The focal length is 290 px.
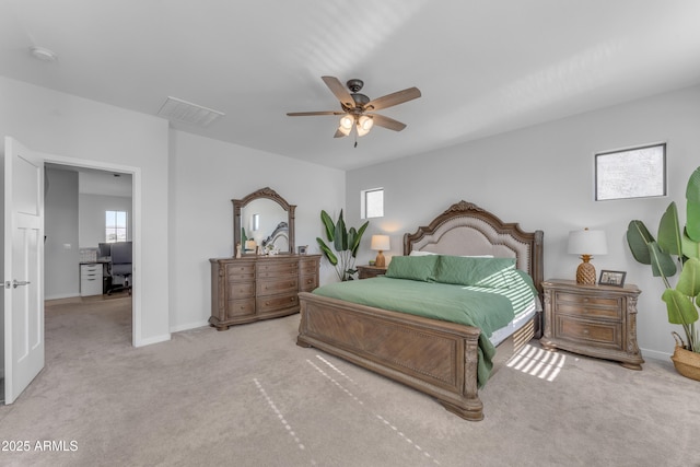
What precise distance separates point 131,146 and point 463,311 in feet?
13.2

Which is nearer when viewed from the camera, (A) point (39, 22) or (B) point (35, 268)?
(A) point (39, 22)

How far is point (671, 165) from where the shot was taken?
3064mm

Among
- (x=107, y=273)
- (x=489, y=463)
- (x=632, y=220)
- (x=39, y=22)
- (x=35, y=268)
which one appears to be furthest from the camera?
(x=107, y=273)

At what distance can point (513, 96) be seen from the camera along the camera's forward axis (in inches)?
124

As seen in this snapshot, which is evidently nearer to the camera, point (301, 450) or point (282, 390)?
point (301, 450)

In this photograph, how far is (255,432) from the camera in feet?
6.39

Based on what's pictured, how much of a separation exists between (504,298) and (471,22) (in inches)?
93.5

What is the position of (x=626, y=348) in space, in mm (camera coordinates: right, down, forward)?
(2744, 1141, 2922)

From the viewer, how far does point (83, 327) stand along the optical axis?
4.23 metres

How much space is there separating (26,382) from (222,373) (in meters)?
1.56

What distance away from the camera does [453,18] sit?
6.64 ft

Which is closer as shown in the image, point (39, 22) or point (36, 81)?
point (39, 22)

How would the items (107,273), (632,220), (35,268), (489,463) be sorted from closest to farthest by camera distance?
(489,463)
(35,268)
(632,220)
(107,273)

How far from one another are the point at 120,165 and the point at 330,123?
2517 mm

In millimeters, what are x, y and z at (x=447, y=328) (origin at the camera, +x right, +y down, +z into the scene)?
(745, 724, 2236)

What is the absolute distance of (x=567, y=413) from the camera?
2.14 meters

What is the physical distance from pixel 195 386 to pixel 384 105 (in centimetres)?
294

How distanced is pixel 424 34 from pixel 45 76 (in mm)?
3452

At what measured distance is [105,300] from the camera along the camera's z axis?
6223mm

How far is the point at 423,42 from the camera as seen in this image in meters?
2.27

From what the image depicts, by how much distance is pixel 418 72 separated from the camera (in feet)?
8.79

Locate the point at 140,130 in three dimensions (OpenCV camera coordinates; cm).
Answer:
(-252, -124, 354)
